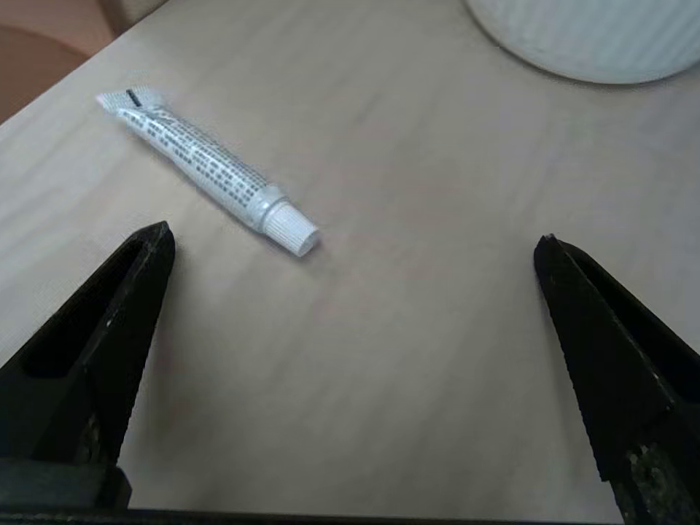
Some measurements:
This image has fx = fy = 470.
> Does the white ribbed mug appear somewhere other than right of the photo's centre?
no
> If a sheet slid horizontally across the camera's lens and covered the white ribbed mug before the tube, which side did it come in from, right or left?
right
> Starting a slow upward pan at the bottom of the picture, which would a viewer see before the other: the white ribbed mug or the tube?
the tube
